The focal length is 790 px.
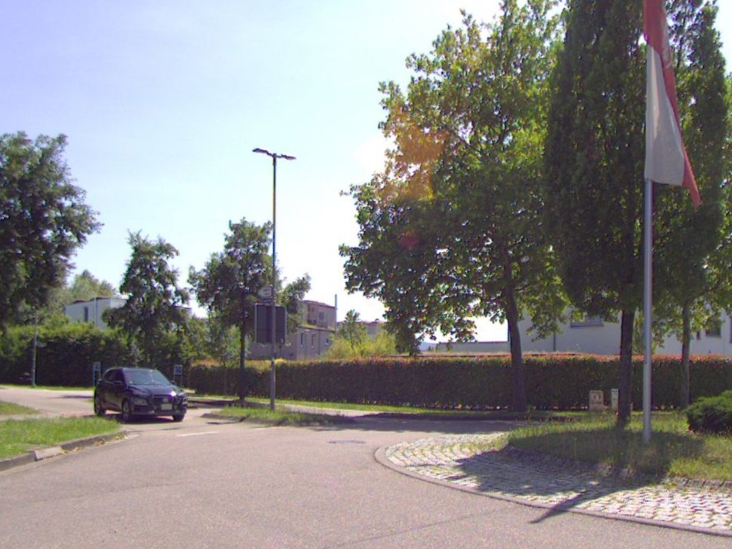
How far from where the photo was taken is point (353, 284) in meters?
28.8

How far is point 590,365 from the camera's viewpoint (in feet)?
123

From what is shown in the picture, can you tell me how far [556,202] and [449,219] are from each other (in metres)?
11.3

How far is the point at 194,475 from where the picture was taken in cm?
997

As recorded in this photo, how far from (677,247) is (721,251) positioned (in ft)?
47.3

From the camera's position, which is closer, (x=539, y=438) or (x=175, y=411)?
(x=539, y=438)

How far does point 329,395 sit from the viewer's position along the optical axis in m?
39.1

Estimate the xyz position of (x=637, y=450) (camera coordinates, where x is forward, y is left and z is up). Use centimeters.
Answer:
(1007, -351, -218)

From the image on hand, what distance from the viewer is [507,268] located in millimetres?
29580

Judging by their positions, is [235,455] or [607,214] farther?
[607,214]

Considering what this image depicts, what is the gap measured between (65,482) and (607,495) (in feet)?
20.9

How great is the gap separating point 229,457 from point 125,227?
31733 mm

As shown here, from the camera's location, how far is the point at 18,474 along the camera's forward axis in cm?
1025

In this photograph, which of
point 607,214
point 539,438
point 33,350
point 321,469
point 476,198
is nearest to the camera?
point 321,469

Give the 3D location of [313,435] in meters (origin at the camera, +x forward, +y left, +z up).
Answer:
(15.24, 1.03, -3.01)

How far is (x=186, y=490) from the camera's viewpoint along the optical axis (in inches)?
342

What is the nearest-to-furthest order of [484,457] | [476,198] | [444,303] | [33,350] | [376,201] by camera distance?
[484,457] < [476,198] < [376,201] < [444,303] < [33,350]

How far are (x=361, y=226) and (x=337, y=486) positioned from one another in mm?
19851

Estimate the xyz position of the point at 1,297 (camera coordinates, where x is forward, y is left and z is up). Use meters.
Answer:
(27.82, 12.79, -0.79)

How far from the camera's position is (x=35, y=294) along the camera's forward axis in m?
30.1

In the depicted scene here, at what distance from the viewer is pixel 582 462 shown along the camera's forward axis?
1031 cm

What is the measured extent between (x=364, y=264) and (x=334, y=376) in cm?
1553
